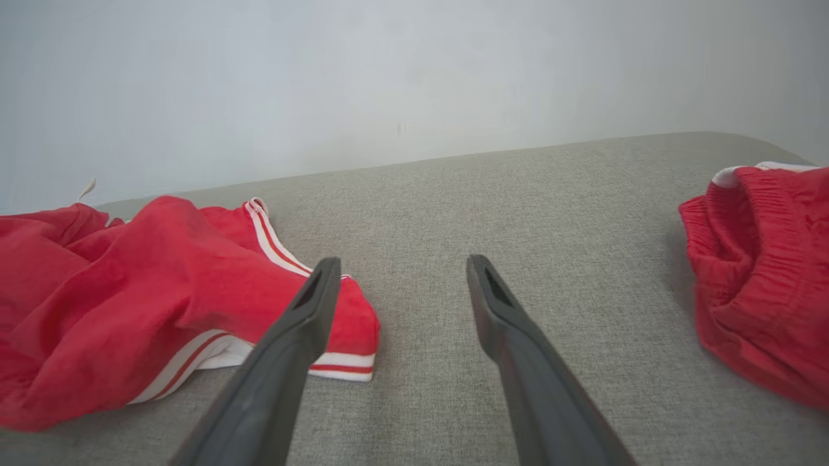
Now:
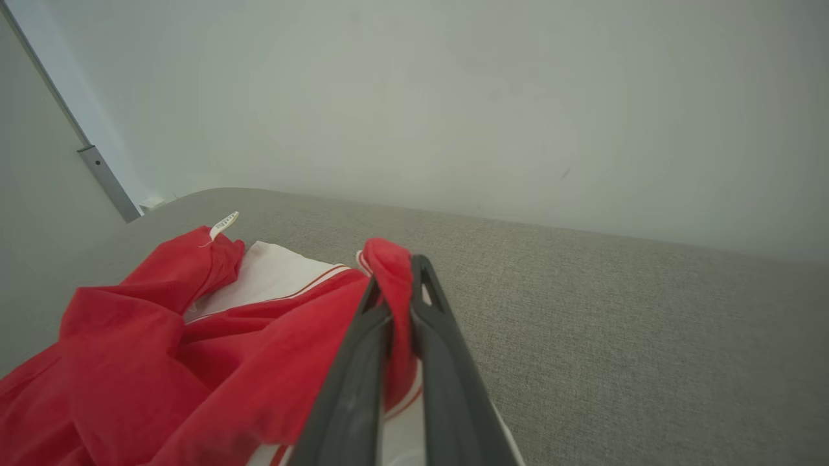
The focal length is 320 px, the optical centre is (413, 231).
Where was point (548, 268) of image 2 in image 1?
[370, 181]
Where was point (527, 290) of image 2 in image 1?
[350, 196]
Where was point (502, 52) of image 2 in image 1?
[317, 31]
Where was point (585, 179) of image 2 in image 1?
[413, 125]
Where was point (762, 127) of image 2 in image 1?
[515, 57]
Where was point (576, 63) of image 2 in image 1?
[375, 32]
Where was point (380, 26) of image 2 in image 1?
[207, 24]
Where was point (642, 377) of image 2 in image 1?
[415, 216]
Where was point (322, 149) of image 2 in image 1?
[185, 150]
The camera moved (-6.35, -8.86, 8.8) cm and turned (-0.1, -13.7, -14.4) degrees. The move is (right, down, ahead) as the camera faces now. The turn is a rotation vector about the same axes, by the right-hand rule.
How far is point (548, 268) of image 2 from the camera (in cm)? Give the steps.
Match in image 1: (370, 181)
Lens distortion: small
With the camera's turn undone = (370, 181) rotated by (0.1, 13.7, 14.4) degrees = (460, 181)
Shift in x = 460 - 548 = -88 px
Pixels from centre = 460 - 413 = 47 px
Depth = (focal length × move right - pixels from centre × move ahead) / shift = (320 × (-6.35) - 47 × 8.8) / (-88) = (-2032 - 413.6) / (-88) = -2445.6 / (-88) = 27.8 cm
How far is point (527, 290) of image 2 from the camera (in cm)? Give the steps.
Match in image 1: (350, 196)
Lens distortion: small
With the camera's turn undone = (350, 196) rotated by (0.1, 13.7, 14.4) degrees = (437, 191)
Shift in y = 191 - 290 = -99 px
Pixels from centre = 191 - 231 = -40 px
Depth = (focal length × move down - pixels from centre × move ahead) / shift = (320 × (-8.86) - (-40) × 8.8) / (-99) = (-2835.2 - (-352)) / (-99) = -2483.2 / (-99) = 25.1 cm
